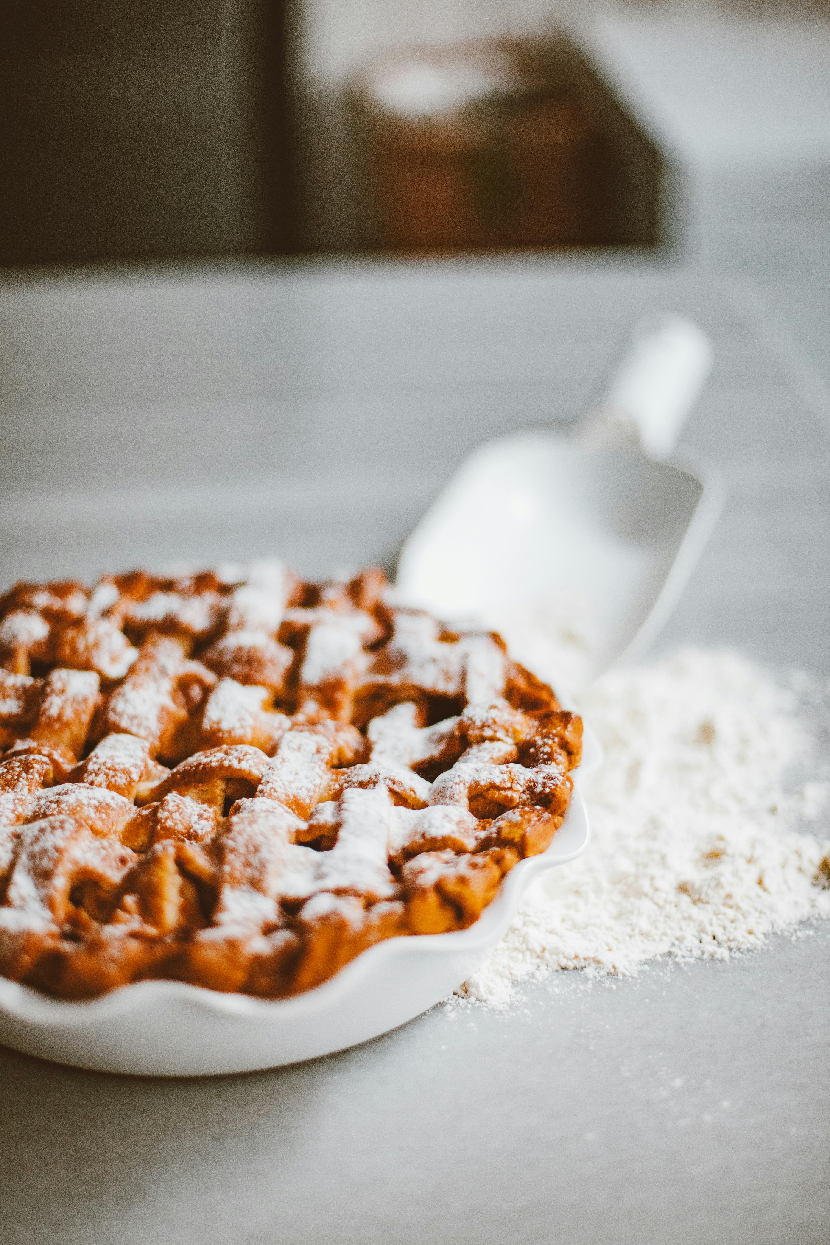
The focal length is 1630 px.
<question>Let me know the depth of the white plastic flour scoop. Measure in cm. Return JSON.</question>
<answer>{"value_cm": 70.4}</answer>
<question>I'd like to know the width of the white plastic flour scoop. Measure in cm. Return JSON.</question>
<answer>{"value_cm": 10.4}</answer>
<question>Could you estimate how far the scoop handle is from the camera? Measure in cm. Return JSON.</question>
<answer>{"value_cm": 75.4}</answer>
